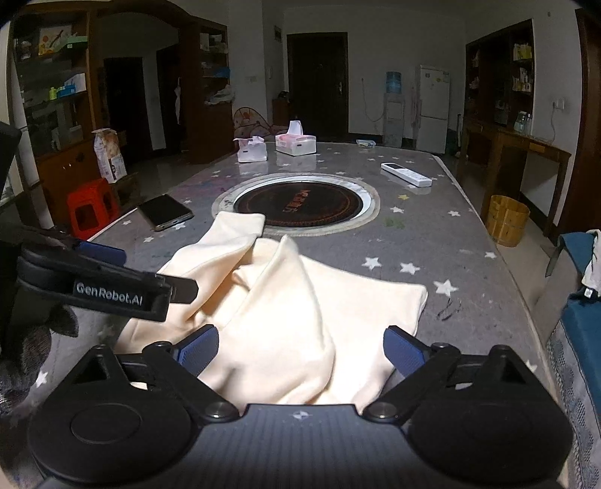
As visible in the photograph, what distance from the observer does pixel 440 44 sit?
312.5cm

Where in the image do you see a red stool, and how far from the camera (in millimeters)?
(92,211), 1537 millimeters

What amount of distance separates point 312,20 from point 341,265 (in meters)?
5.155

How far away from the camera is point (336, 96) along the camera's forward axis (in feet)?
13.757

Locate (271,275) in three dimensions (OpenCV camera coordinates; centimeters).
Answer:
(-2.5, 1.3, 23.9)

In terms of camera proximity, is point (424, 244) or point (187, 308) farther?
point (424, 244)

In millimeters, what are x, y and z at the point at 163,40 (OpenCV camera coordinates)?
(-2299, -3678, 3164)

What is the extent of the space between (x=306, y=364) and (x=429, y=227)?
0.325 m

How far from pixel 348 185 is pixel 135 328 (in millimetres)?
500

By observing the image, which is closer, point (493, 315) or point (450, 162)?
point (493, 315)

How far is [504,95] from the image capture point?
8.100 ft

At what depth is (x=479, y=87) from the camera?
9.689 ft

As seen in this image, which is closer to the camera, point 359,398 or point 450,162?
point 359,398

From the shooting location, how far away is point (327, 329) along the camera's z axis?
22.9 cm

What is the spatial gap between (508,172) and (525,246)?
4.487 ft

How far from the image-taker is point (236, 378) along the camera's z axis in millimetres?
184

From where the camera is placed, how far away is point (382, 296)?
0.850ft

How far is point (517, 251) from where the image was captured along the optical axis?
5.087 ft
